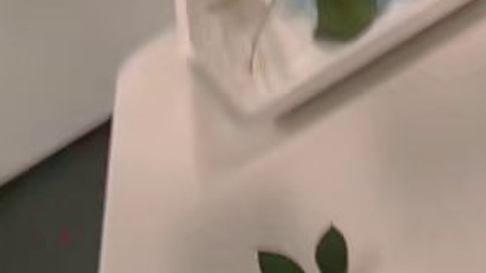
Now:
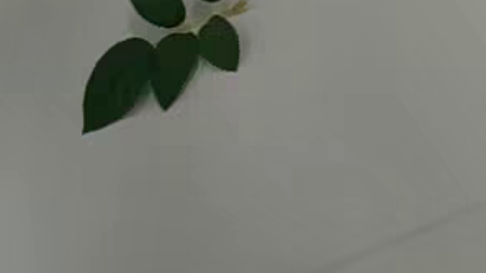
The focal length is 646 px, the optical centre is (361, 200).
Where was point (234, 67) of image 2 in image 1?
out of view
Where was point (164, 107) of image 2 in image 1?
out of view
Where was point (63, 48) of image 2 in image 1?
out of view
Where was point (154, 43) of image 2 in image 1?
out of view
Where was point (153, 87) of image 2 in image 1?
out of view
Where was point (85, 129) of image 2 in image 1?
out of view
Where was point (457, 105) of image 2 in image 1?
out of view
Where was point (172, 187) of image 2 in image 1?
out of view
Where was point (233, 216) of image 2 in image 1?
out of view
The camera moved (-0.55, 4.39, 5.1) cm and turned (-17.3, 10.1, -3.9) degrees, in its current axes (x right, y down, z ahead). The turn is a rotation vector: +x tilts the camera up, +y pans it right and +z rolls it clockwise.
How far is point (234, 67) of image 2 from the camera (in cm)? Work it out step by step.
In image 1: out of view, so can't triangulate
Depth by eye ≈ 41.7 cm
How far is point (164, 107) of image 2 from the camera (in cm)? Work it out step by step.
In image 1: out of view, so can't triangulate
Depth by eye ≈ 42.1 cm
